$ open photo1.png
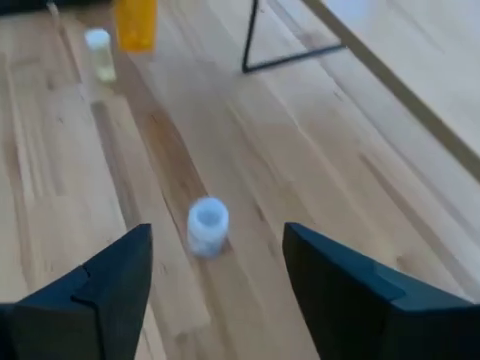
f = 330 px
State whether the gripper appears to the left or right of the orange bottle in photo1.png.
right

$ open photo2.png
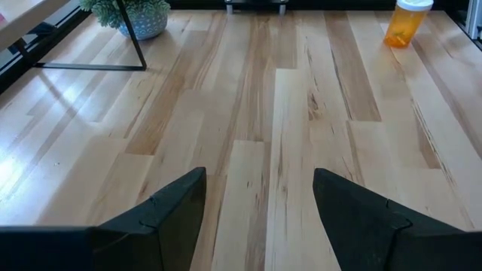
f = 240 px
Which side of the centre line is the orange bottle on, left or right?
right

